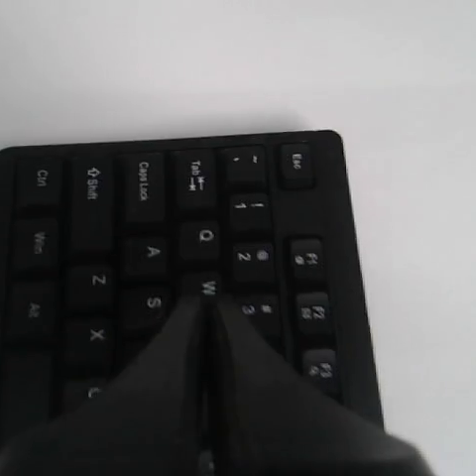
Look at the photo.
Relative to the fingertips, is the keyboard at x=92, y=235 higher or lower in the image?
higher
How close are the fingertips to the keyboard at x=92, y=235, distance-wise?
approximately 0.071 m
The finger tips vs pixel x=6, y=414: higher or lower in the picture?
higher
